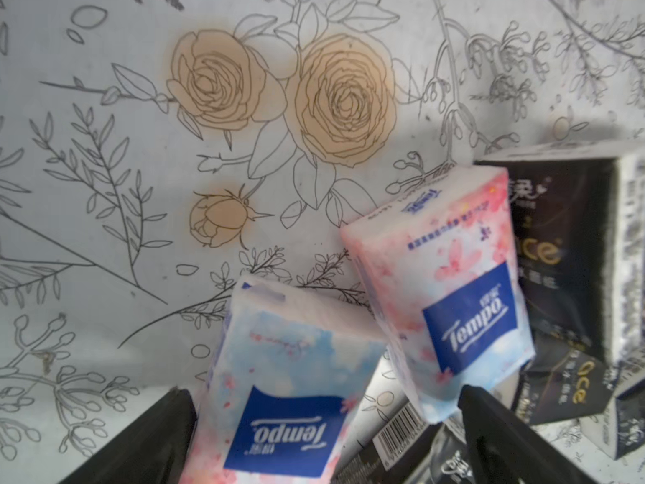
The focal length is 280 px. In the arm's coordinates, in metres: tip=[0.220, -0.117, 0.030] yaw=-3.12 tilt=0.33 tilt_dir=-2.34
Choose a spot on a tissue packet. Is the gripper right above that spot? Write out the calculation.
Tissue packet: pixel (303, 344)
Spot straight below the gripper: (320, 400)
Gap right in the picture ≈ -0.006 m
Gap up in the picture ≈ 0.024 m
Picture right, in the arm's axes = (cos(yaw), sin(yaw)) = (cos(-3.12), sin(-3.12)) = (-1.000, -0.022)
Picture up, in the arm's axes = (-sin(yaw), cos(yaw)) = (0.022, -1.000)
Move = gap right × picture right + gap up × picture up = -0.006 × (-1.000, -0.022) + 0.024 × (0.022, -1.000) = (0.007, -0.024) m
Target = tip + move = (0.220, -0.117) + (0.007, -0.024) = (0.227, -0.141) m
Length of the move = √(0.007² + (-0.024)²) = 0.025 m
Lined up (within 0.02 m)? 0.025 ≥ 0.02, so no
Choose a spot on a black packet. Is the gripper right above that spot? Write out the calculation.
Black packet: pixel (567, 382)
Spot straight below the gripper: (320, 400)
Gap right in the picture ≈ 0.113 m
Gap up in the picture ≈ -0.015 m (measured parallel to the ground, though from here the point appears above the landing spot)
Picture right, in the arm's axes = (cos(yaw), sin(yaw)) = (cos(-3.12), sin(-3.12)) = (-1.000, -0.022)
Picture up, in the arm's axes = (-sin(yaw), cos(yaw)) = (0.022, -1.000)
Move = gap right × picture right + gap up × picture up = 0.113 × (-1.000, -0.022) + (-0.015) × (0.022, -1.000) = (-0.113, 0.013) m
Target = tip + move = (0.220, -0.117) + (-0.113, 0.013) = (0.107, -0.104) m
Length of the move = √((-0.113)² + 0.013²) = 0.114 m
Lined up (within 0.02 m)? 0.114 ≥ 0.02, so no
